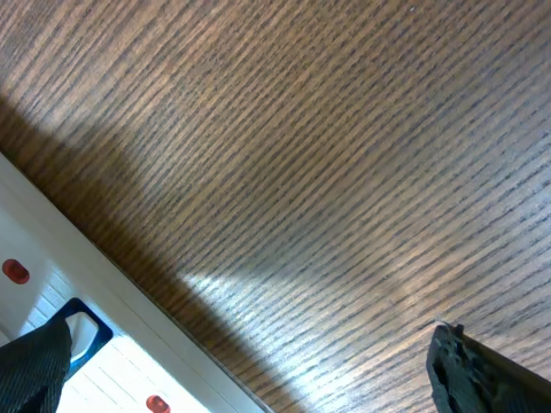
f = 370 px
How far away does point column 251, row 59 sit from the point where this was shot? (in centimeters) Answer: Around 9.3 cm
What's the distance to point column 480, row 395 from the camera position? (in centimeters) Answer: Around 7.8 cm
What's the range from the camera to point column 144, row 391? (in centimeters) Answer: Around 10.2 cm
Is point column 538, row 188 out past 16 cm from the camera? Answer: No
I'd like the distance from the camera to point column 423, row 350. (in centimeters) Answer: Around 11.2 cm
I want to know how far point column 251, row 59 is from point column 46, row 149. (in centimeters) Answer: Around 6.6 cm
How far from the camera would you say point column 269, row 287 is? (in centimeters) Answer: Around 11.1 cm
